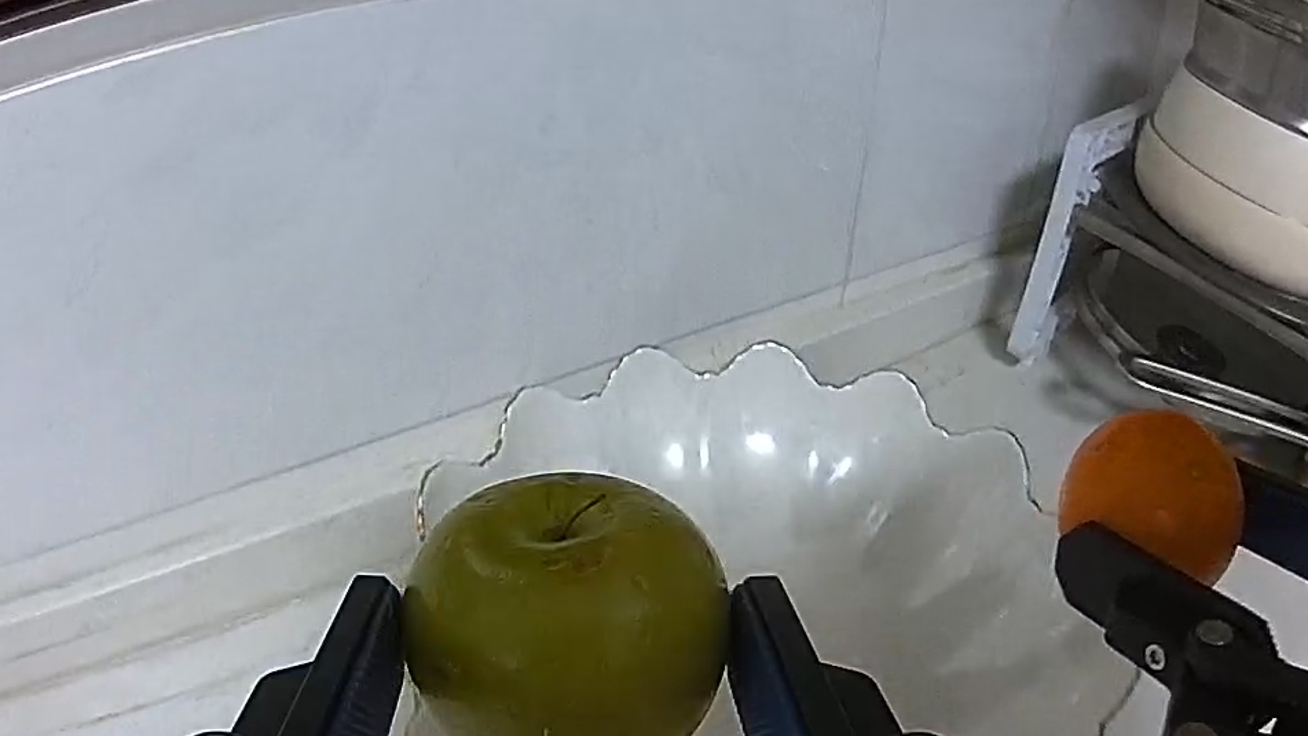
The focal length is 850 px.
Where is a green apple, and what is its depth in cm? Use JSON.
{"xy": [561, 601], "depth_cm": 10.1}
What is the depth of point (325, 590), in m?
0.37
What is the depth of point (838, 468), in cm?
38.6
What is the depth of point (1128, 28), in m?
0.48
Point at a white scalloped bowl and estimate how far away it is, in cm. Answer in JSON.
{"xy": [905, 534], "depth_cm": 36.2}
